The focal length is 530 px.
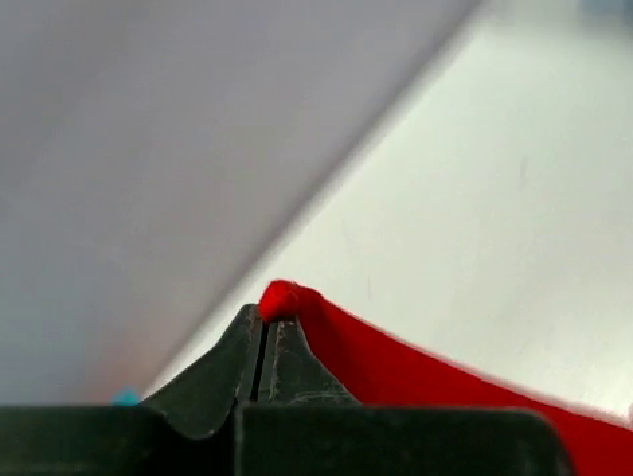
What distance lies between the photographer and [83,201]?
1.882ft

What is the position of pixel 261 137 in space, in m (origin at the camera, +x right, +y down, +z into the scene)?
(-0.069, -0.124, 0.660)

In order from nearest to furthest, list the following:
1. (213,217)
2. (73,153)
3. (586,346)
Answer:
(586,346)
(73,153)
(213,217)

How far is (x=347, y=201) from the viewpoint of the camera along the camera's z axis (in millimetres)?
709

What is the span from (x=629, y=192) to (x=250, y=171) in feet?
1.359

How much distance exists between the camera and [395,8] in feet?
2.247

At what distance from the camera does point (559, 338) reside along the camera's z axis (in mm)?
473

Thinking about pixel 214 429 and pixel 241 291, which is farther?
pixel 241 291

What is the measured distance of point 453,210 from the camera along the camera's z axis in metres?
0.607

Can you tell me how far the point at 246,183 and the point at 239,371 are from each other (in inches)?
23.45

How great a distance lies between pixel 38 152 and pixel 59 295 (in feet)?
0.571

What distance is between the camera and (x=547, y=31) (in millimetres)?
662

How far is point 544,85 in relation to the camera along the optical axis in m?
0.624

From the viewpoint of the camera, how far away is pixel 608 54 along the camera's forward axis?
23.57 inches

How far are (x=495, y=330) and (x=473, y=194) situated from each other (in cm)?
16.5

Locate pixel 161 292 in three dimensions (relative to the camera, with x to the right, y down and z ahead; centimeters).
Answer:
(-20.3, 7.2, 68.1)

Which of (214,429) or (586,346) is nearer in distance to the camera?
(214,429)

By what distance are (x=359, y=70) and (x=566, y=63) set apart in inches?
9.54

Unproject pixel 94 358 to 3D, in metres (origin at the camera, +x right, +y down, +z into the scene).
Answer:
(-0.290, 0.157, 0.668)

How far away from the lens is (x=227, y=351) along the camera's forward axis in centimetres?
10.5

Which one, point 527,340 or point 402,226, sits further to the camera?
point 402,226

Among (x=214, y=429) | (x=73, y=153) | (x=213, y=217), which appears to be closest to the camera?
(x=214, y=429)

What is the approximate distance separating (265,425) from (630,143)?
594 mm
